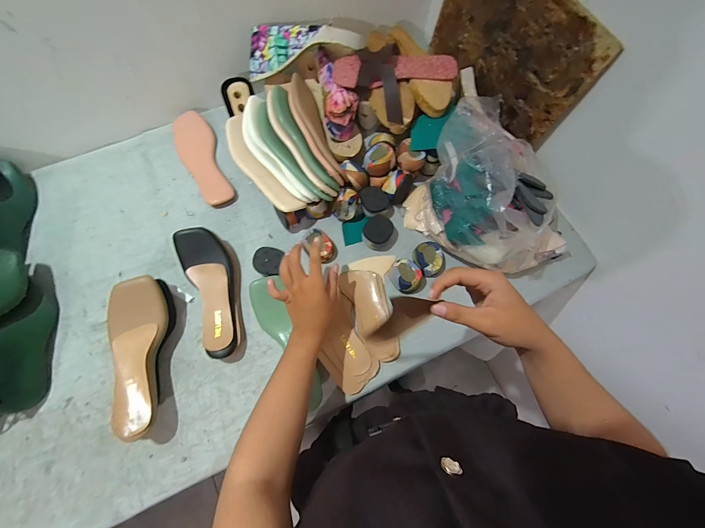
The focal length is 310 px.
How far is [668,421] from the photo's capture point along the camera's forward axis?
59.2cm

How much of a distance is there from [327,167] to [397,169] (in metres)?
0.147

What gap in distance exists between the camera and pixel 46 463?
0.476m

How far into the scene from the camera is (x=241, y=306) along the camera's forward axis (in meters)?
0.558

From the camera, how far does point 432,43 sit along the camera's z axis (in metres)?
0.728

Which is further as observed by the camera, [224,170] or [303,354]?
[224,170]

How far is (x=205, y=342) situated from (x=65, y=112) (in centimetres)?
51.9

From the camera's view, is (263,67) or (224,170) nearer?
(263,67)

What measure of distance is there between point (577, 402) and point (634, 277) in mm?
423

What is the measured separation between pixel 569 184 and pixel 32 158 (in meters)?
1.083

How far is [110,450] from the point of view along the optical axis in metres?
0.480

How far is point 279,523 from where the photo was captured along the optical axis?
292 millimetres

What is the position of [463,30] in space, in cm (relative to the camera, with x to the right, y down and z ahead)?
(22.9, -48.2, 63.3)

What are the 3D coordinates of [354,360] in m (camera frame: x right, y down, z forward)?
(0.003, 0.165, 0.525)

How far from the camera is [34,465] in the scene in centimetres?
47.3

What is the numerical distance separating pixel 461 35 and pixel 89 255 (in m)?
0.865

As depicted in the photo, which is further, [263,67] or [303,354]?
[263,67]

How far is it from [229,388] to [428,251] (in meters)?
0.418

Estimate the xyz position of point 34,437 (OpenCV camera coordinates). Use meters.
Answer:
(-0.505, 0.275, 0.487)

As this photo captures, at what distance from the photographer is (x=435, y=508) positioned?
18.8cm

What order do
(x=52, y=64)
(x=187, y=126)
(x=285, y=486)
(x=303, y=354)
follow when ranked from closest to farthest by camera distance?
(x=285, y=486)
(x=303, y=354)
(x=52, y=64)
(x=187, y=126)

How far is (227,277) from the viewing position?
542 millimetres

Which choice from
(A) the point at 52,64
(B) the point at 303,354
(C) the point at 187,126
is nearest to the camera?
(B) the point at 303,354
